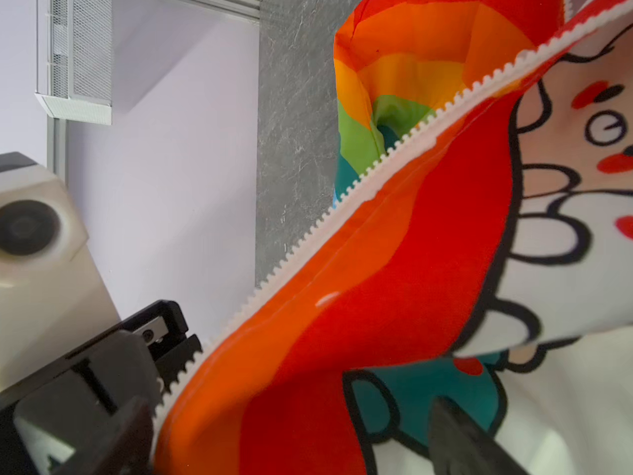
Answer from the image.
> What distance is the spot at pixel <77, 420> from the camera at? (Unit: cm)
10.6 cm
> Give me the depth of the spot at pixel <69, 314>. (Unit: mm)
129 mm
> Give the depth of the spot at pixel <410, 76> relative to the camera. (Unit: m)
0.298 m
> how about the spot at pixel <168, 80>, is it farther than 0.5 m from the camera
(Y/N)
Y
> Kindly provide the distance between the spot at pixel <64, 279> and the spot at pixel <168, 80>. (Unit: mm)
685 mm
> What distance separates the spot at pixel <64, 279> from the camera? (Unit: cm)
12.3 cm
